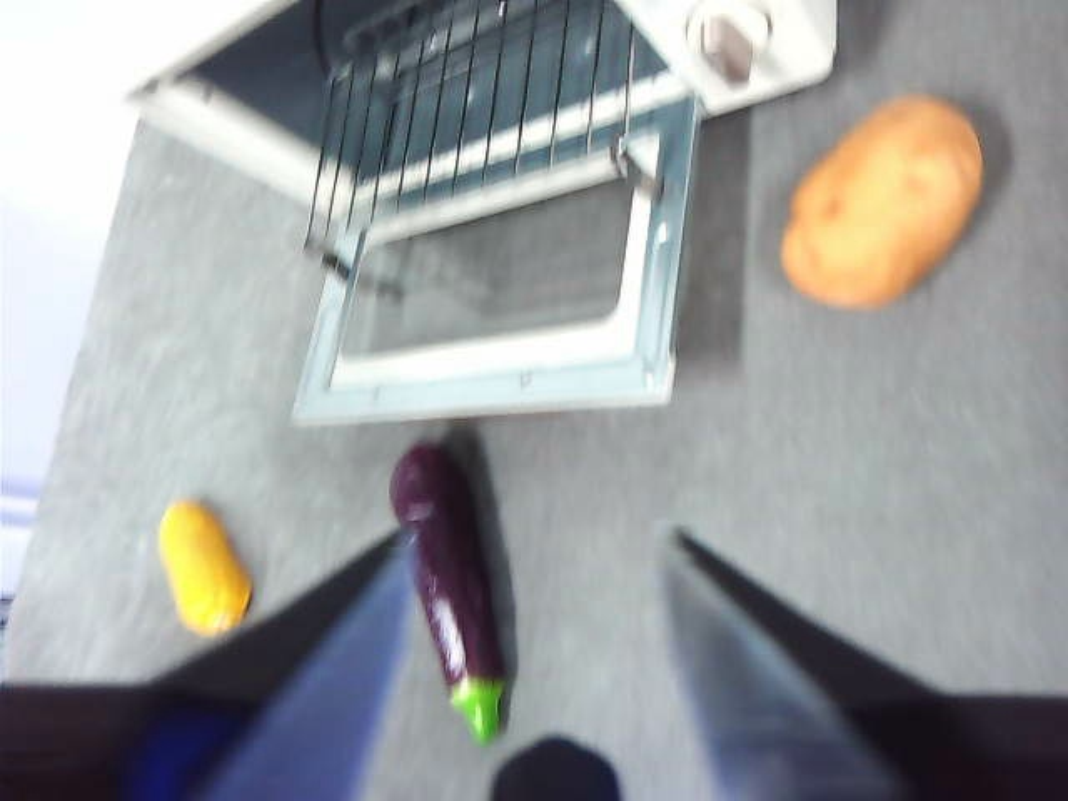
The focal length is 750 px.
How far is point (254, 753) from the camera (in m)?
0.07
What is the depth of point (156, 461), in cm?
71.1
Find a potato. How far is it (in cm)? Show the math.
Position in the image: (881, 202)
Opposite edges: (829, 150), (940, 261)
Size in pixels = sqrt((940 - 829)^2 + (261 - 150)^2) = 157 px
Actual size ≈ 6.7 cm
Distance = focal length * actual size / size in pixels = 750 * 6.7 / 157 = 32.0 cm
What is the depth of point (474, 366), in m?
0.43
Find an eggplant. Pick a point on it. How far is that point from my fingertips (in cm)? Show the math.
Where the fingertips would meet: pixel (546, 543), depth ≈ 13.4 cm
Eggplant: pixel (448, 584), depth ≈ 42.1 cm
Forward = object depth - fingertip depth = 42.1 - 13.4 = 28.7 cm
Right of the fingertips ≈ -5.6 cm
Down from the fingertips ≈ 7.9 cm
Distance = sqrt(forward^2 + right^2 + down^2) = sqrt(28.7^2 + (-5.6)^2 + 7.9^2) = 30.3 cm
